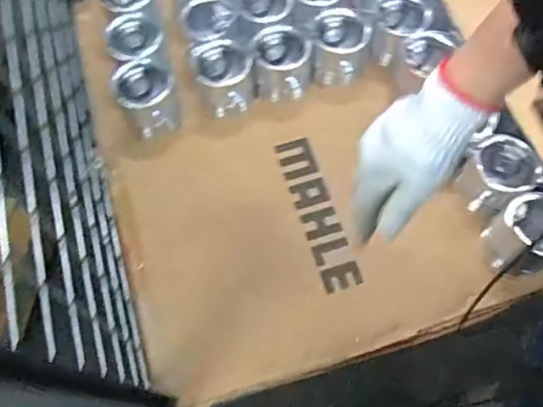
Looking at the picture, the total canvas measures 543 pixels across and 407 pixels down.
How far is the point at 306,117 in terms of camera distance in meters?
0.81

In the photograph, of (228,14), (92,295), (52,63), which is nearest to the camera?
(92,295)

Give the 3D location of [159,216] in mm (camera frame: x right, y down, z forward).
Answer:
(-156, 18, 733)

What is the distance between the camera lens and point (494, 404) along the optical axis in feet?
2.56

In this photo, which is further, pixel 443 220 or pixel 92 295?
pixel 443 220

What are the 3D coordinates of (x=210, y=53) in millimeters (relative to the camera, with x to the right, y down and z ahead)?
(-86, -213, 752)

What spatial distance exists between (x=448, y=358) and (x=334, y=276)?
28.1cm

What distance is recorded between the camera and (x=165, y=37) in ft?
2.57

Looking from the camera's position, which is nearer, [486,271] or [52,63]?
[52,63]

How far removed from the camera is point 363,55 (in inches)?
30.27

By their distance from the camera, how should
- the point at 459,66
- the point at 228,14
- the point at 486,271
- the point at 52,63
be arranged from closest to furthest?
the point at 459,66 → the point at 52,63 → the point at 486,271 → the point at 228,14

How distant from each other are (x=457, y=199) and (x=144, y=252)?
42.2 centimetres

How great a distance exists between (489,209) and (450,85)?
1.185ft

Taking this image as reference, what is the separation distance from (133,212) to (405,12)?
489mm

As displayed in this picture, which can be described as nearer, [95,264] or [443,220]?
[95,264]

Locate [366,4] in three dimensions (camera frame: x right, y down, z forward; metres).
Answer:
(0.143, -0.298, 0.794)

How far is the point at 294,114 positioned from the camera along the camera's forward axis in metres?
0.81

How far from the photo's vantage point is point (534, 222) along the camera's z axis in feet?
2.10

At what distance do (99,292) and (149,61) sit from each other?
0.35 meters

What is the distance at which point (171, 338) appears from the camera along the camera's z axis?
0.64 m

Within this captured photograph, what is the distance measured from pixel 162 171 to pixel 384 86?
1.166 ft

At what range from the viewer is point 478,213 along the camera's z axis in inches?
27.56

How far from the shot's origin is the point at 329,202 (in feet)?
2.41
